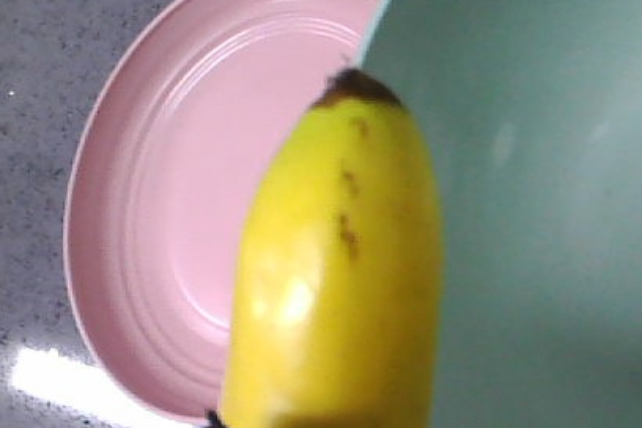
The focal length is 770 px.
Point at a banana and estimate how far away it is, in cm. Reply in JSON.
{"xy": [337, 285], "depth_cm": 12.2}
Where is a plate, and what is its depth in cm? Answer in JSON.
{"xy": [197, 107], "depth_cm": 37.8}
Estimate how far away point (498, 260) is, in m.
0.243
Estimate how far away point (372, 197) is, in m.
0.125
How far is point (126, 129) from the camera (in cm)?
38.7
